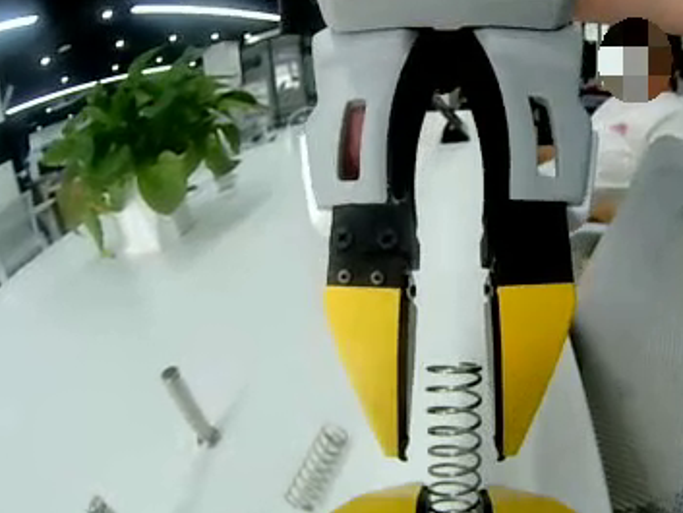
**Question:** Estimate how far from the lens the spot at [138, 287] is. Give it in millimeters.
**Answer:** Estimated at 509 millimeters.

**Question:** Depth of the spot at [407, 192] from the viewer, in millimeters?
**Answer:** Roughly 115 millimeters from the viewpoint.

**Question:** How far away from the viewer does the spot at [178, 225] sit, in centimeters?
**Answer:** I'd estimate 65.5 centimeters.

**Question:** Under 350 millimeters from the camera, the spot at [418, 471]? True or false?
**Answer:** True

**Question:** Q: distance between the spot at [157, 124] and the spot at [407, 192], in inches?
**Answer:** About 20.6 inches.

